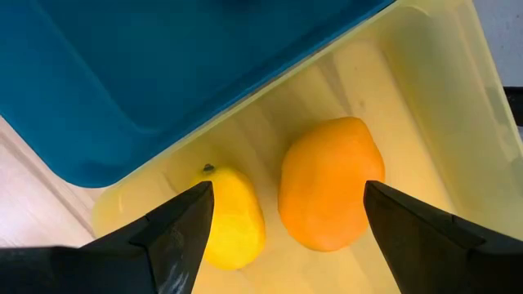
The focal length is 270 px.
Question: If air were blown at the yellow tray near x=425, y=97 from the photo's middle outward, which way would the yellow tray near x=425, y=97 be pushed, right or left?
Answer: Right.

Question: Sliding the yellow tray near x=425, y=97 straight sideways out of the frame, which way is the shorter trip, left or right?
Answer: Right.

